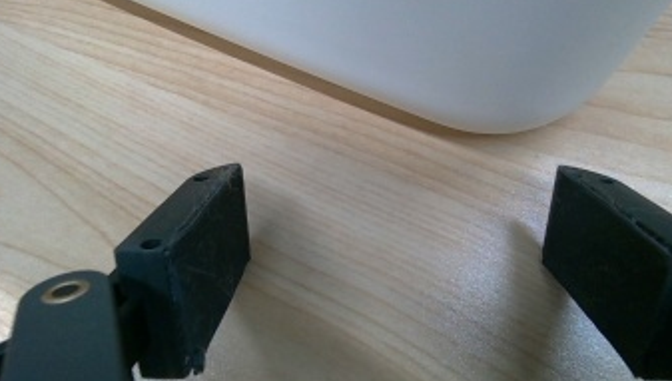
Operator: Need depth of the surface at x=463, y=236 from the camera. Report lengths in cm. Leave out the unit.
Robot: 10.4
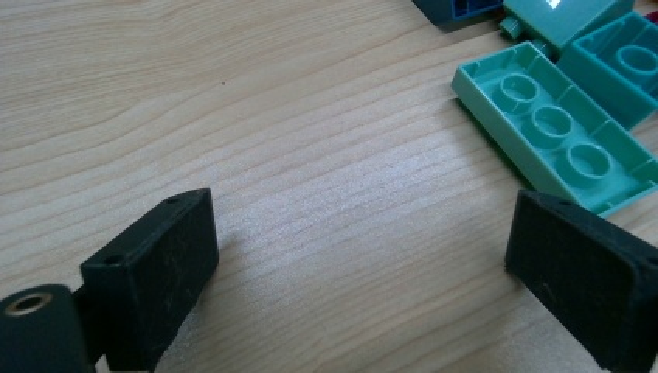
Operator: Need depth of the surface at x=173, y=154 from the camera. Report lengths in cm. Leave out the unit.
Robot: 11.6
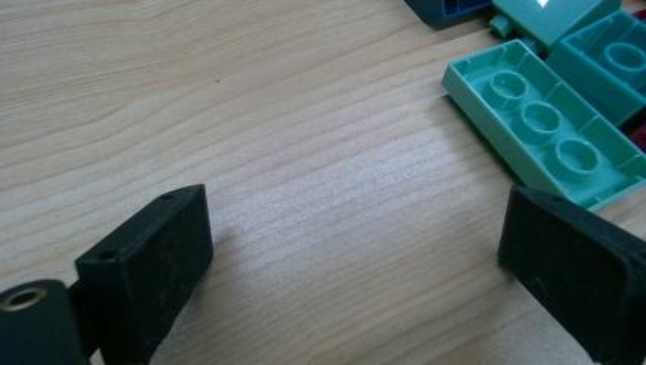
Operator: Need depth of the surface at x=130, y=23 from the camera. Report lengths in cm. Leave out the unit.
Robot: 14.6
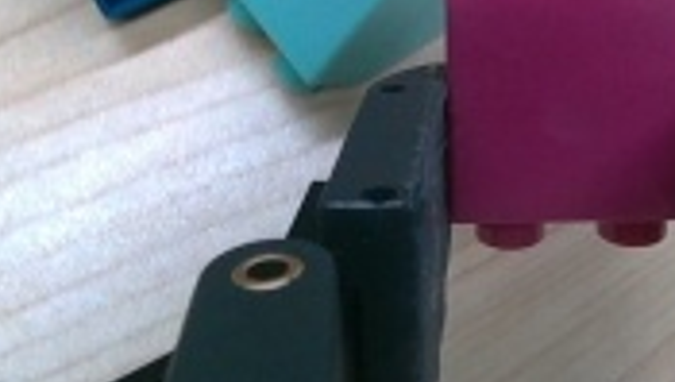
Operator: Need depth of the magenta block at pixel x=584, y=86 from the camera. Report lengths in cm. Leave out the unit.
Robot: 8.9
